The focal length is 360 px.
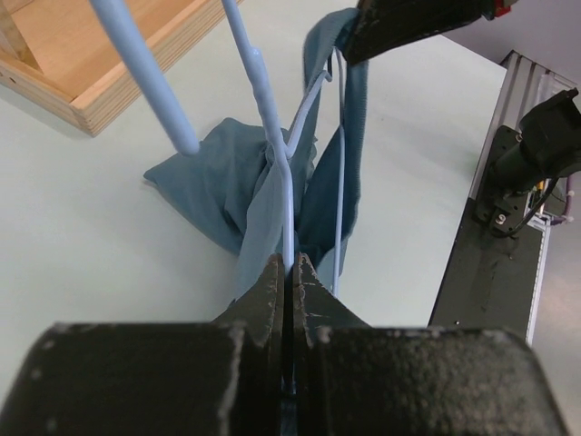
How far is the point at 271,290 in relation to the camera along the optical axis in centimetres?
10.2

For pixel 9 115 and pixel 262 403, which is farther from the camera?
pixel 9 115

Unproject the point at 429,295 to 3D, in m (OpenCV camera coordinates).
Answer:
(0.169, 0.093, 0.439)

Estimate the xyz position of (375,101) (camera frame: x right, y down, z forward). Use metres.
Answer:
(0.130, -0.190, 0.562)

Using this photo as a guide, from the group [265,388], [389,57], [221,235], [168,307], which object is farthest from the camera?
[389,57]

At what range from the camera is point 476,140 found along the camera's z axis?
56.7 centimetres

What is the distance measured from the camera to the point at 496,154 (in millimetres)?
550

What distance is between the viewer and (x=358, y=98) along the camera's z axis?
25.3 centimetres

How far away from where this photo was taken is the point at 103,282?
37.6 centimetres

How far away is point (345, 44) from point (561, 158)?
34.3 centimetres

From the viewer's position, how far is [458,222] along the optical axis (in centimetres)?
49.3

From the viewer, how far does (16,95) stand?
17.77 inches

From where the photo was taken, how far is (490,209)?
19.76 inches

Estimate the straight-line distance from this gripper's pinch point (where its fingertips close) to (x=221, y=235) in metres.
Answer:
0.27

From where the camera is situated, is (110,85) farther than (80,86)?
No

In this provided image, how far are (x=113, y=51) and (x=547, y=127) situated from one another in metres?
0.58

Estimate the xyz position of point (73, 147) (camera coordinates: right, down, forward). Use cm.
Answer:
(-27.1, -9.0, 43.4)

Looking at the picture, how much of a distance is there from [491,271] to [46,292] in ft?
1.73

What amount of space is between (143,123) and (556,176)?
53.5cm

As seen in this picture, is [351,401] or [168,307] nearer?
[351,401]

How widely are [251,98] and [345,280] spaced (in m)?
0.29

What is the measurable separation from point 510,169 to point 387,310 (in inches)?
10.87

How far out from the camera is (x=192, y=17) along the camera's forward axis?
503 millimetres

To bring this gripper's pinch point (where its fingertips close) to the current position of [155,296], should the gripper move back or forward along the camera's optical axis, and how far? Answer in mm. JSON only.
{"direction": "forward", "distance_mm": 231}

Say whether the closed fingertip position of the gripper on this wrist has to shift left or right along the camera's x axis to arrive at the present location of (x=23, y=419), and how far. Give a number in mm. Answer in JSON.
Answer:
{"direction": "left", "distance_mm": 21}

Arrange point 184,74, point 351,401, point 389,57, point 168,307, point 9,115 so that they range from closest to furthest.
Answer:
point 351,401
point 168,307
point 9,115
point 184,74
point 389,57

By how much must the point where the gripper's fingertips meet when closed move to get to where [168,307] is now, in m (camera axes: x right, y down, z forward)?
(-0.132, 0.075, 0.228)
